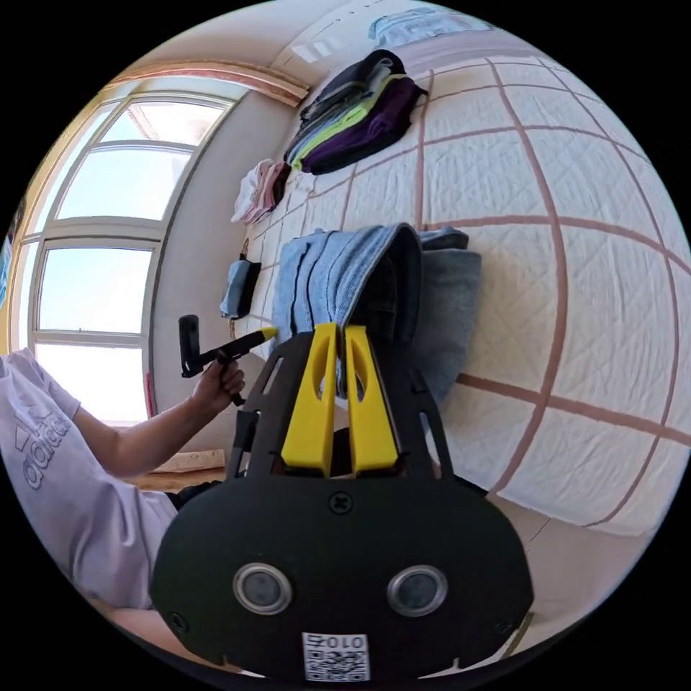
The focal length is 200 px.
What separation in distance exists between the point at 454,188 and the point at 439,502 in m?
0.34

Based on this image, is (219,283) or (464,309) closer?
(464,309)

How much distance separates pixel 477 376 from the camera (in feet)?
0.63

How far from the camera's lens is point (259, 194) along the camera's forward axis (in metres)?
0.66

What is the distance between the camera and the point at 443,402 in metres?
0.22

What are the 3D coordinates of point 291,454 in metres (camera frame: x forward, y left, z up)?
(0.061, 0.019, -0.033)

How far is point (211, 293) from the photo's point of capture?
106.0cm

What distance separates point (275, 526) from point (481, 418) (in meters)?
0.22

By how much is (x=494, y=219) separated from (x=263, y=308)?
2.258 ft

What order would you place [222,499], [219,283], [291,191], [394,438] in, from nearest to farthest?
[222,499] → [394,438] → [291,191] → [219,283]

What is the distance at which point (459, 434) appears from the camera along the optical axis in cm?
20.4

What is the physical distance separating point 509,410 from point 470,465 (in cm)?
7.9

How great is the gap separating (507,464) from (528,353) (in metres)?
0.12

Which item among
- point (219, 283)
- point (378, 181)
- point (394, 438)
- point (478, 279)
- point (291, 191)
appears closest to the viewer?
point (394, 438)

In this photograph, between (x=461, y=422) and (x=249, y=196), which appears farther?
(x=249, y=196)

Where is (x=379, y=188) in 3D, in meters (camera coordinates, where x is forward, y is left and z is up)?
(0.303, -0.059, 0.315)

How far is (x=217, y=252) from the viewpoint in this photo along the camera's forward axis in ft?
3.30

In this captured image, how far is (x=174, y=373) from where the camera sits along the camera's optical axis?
3.348 ft

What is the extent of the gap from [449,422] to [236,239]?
4.672 feet

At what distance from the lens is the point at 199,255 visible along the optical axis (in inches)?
37.50

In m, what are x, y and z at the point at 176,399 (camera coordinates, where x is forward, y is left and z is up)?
(1.048, 1.152, -0.295)

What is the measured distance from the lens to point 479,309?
192 millimetres

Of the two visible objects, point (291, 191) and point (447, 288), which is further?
point (291, 191)
